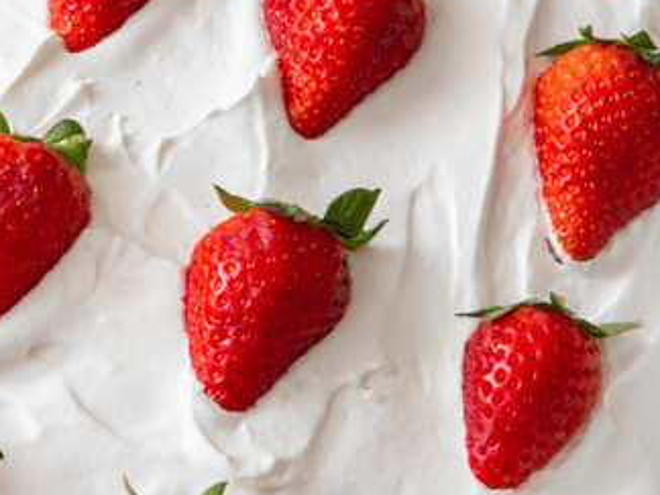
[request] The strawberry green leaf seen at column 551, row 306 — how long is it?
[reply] 36 mm
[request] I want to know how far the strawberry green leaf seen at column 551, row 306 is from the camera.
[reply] 644 mm
